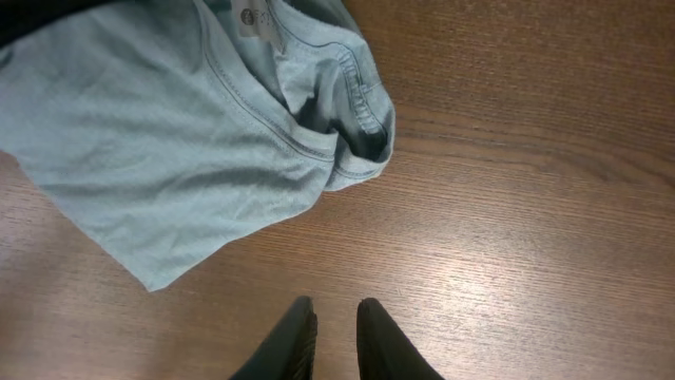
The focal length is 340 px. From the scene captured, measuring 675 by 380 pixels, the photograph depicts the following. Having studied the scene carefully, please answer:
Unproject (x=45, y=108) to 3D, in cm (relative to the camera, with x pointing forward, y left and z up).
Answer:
(21.3, 18.2, 5.1)

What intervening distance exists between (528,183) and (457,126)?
0.212ft

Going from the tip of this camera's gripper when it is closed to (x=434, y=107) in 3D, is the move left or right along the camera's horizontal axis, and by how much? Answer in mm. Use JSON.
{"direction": "right", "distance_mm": 63}

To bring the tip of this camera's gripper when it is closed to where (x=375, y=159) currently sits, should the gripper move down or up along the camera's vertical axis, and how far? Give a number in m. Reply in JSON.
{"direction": "up", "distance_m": 0.053}

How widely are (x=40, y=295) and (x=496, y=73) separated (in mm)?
376

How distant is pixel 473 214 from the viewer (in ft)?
0.784

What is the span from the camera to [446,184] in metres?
0.233

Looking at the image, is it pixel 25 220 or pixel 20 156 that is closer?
pixel 20 156

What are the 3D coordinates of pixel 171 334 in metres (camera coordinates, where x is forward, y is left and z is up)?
(0.280, 0.134, -0.120)

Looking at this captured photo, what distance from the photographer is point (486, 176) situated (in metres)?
0.230

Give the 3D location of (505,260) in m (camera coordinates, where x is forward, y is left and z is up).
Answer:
(0.249, -0.125, -0.052)

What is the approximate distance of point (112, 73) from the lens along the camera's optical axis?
207 millimetres

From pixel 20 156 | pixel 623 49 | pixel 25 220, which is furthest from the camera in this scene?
pixel 25 220

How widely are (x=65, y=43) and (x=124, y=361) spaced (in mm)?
252

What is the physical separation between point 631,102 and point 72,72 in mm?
347

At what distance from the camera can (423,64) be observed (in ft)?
0.688

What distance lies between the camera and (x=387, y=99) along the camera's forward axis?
0.695 ft

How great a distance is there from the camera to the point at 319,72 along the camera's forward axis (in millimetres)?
206

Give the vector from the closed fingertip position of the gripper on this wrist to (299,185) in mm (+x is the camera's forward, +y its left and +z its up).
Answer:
(128, 23, 37)

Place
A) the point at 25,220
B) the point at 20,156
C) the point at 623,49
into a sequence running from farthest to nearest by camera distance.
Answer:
the point at 25,220 > the point at 20,156 > the point at 623,49

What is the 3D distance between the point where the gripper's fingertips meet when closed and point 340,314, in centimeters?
18.5

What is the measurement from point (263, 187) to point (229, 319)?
123mm

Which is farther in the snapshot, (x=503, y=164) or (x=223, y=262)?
(x=223, y=262)

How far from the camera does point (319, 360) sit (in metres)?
0.283

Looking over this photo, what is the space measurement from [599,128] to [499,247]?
10.0 centimetres

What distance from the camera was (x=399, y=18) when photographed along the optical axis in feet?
0.664

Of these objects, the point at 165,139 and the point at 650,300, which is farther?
the point at 650,300
